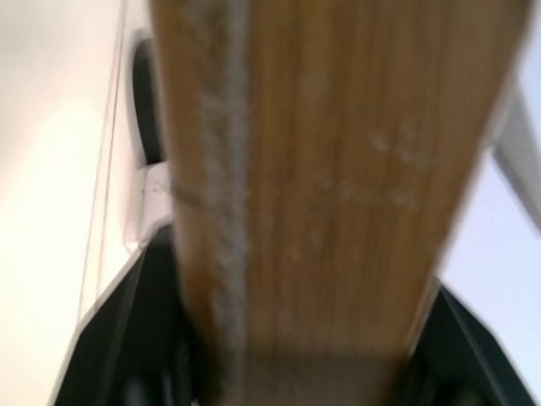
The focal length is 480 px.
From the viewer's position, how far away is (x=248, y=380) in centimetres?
6.4

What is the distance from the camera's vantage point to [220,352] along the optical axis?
61 mm

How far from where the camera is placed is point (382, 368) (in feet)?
0.210

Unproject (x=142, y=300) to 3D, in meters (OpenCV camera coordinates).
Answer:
(-0.017, 0.013, 0.060)

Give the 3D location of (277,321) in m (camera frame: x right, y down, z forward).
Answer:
(0.001, 0.014, 0.058)

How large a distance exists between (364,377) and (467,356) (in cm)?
1.3

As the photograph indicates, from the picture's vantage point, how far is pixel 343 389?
0.066 meters

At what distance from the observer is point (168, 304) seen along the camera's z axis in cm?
6.0

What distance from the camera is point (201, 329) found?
6.1 cm

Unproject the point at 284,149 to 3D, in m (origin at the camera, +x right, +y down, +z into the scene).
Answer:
(0.001, -0.006, 0.052)

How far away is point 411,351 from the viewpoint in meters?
0.063

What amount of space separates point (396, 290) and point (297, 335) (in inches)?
0.52

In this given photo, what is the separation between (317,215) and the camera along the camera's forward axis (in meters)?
0.054

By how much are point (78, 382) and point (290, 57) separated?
0.045 meters

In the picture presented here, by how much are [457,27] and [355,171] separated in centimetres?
1.7

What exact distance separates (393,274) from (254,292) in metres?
0.017

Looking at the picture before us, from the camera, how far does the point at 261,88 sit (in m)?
0.049

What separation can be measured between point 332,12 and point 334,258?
0.087ft
